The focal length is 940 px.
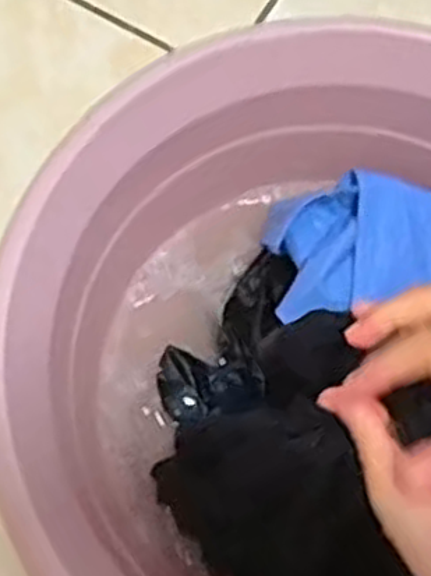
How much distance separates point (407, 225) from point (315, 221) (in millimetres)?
72

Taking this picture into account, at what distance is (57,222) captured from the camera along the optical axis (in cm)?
59.6

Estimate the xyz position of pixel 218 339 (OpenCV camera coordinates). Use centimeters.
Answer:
(0.2, 3.9, 72.9)

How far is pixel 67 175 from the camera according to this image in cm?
59.8

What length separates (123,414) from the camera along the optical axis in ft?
2.268

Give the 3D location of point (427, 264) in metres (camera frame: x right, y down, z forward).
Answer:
(0.146, -0.017, 0.652)

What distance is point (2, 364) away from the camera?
554 mm

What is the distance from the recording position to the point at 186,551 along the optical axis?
67.9 centimetres

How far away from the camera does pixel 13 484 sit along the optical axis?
52.9cm

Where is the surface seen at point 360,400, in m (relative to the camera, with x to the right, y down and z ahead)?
(0.063, 0.049, 0.417)

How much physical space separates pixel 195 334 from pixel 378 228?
163 millimetres

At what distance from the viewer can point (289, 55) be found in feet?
2.093

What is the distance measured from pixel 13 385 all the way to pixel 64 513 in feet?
0.259

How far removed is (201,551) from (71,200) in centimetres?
26.9

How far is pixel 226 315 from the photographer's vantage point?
734 millimetres

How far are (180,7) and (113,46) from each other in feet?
0.243

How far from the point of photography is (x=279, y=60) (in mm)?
639
